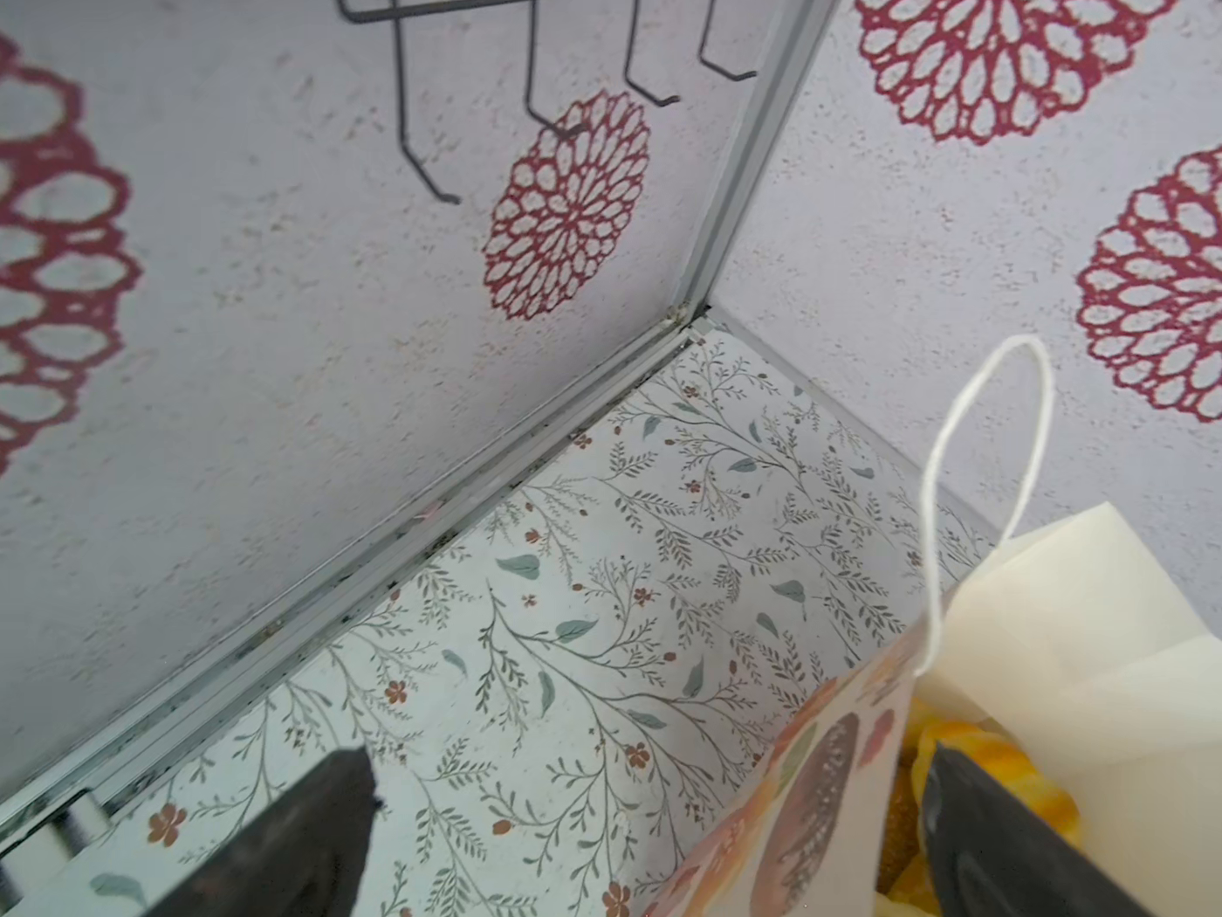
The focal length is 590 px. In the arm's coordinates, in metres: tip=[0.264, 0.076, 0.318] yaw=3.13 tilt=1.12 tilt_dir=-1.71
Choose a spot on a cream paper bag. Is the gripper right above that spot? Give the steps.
Cream paper bag: pixel (1221, 769)
Going straight down, the gripper lands at: (498, 880)
Offset right in the picture ≈ 0.266 m
Offset up in the picture ≈ 0.026 m
Picture right, in the arm's axes = (cos(yaw), sin(yaw)) = (cos(3.13), sin(3.13)) = (-1.000, 0.012)
Picture up, in the arm's axes = (-sin(yaw), cos(yaw)) = (-0.012, -1.000)
Move = offset right * picture right + offset up * picture up = 0.266 * (-1.000, 0.012) + 0.026 * (-0.012, -1.000) = (-0.266, -0.023) m
Target = tip + move = (0.264, 0.076) + (-0.266, -0.023) = (-0.002, 0.053) m
Distance to move = sqrt((-0.266)^2 + (-0.023)^2) = 0.267 m
Lined up (within 0.02 m)? 0.267 >= 0.02, so no
